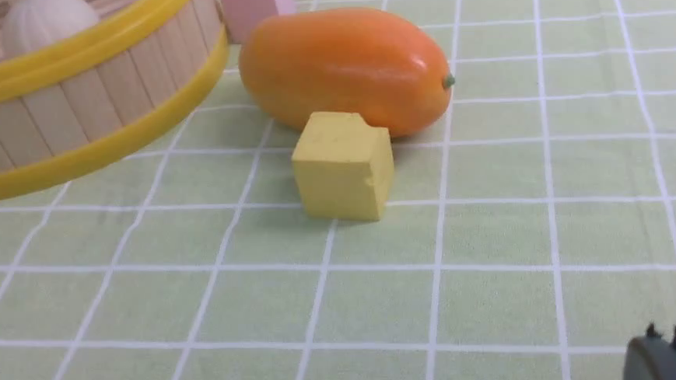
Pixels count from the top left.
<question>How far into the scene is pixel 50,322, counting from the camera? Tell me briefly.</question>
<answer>Pixel 50,322 appears at a camera distance of 309 mm.</answer>
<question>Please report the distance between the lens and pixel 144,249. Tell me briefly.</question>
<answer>Judging by eye, pixel 144,249 is 331 mm from the camera.</answer>
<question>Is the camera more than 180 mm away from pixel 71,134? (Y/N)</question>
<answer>Y</answer>
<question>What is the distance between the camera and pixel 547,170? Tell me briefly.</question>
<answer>Along the camera's viewing axis, pixel 547,170 is 320 mm out.</answer>
